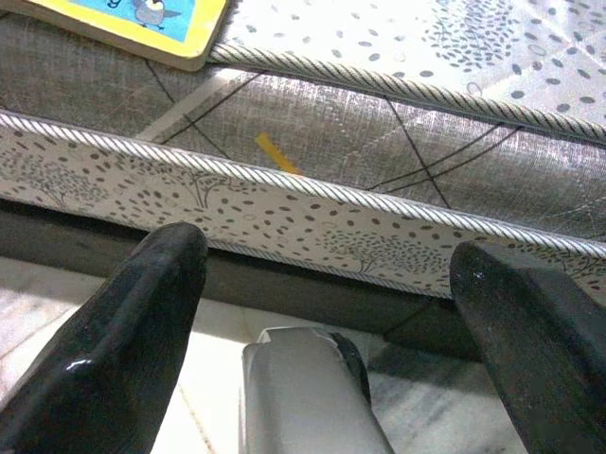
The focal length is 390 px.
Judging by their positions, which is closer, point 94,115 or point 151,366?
point 151,366

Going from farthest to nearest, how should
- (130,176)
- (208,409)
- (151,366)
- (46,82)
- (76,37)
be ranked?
(208,409) > (130,176) > (46,82) > (76,37) > (151,366)

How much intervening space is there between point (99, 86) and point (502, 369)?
0.782 feet

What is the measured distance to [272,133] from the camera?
0.226m

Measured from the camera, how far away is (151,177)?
0.911ft

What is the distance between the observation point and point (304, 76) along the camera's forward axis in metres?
0.209

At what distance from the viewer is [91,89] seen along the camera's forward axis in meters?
0.221

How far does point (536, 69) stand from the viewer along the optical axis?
0.220 m

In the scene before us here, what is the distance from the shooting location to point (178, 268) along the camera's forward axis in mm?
78

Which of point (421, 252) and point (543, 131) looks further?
point (421, 252)

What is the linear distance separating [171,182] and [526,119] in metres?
0.229

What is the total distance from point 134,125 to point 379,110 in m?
0.148

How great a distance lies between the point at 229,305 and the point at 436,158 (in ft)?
1.386

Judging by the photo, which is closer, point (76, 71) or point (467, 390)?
point (76, 71)

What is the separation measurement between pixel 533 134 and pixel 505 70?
4.2 centimetres

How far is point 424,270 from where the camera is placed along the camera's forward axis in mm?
324

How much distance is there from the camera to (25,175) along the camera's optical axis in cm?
31.2

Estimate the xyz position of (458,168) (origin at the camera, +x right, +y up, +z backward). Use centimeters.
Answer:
(8.7, 3.4, -22.0)

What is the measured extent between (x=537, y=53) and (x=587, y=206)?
95 mm

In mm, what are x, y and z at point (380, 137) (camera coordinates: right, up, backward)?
(41, 51, -217)

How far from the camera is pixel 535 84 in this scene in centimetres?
21.5

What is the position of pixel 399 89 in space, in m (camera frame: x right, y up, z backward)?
(0.050, 0.074, -0.206)

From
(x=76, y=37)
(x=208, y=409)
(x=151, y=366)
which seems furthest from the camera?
(x=208, y=409)
